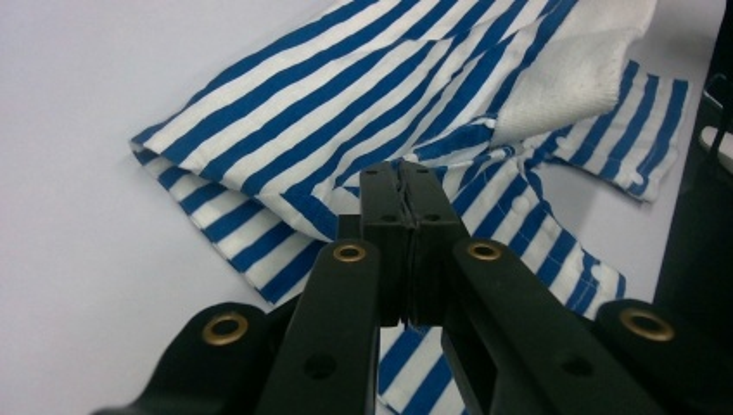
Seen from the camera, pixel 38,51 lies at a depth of 0.20 m.
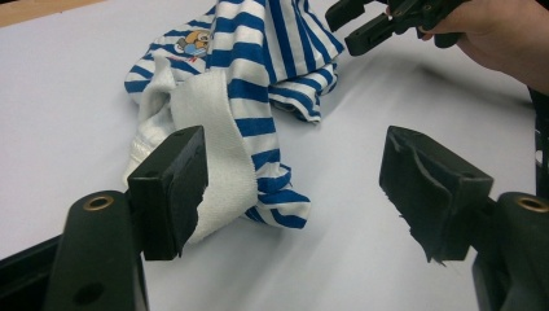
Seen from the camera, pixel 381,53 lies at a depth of 0.35 m.
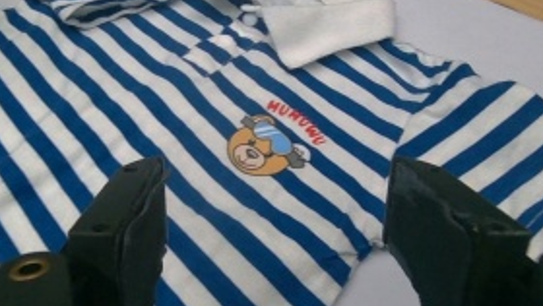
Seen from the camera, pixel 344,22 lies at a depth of 0.25 m.
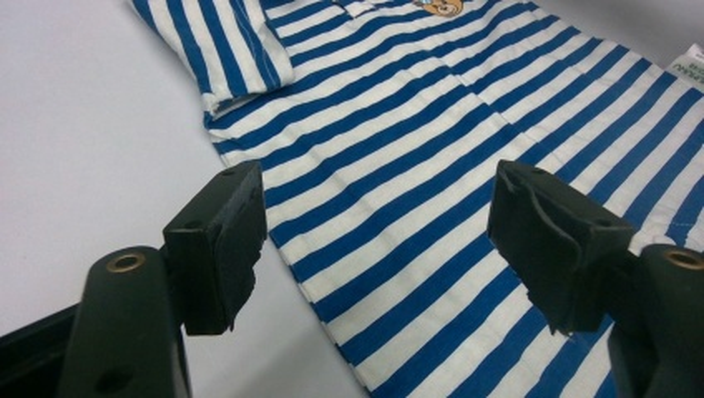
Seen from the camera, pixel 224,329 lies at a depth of 0.08 m.
